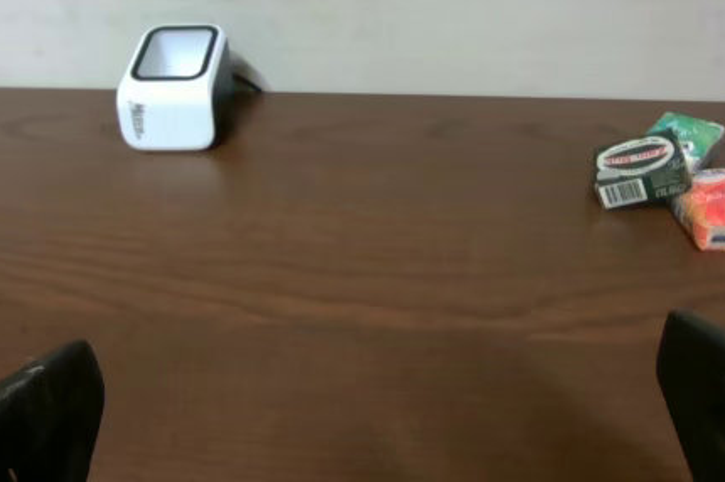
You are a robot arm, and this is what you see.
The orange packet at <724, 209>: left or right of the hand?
right

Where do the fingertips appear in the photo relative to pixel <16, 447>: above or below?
above

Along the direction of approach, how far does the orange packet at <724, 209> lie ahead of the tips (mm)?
257

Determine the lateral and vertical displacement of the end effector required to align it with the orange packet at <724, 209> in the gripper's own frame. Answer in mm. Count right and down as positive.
243, 103

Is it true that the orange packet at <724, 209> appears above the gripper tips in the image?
yes

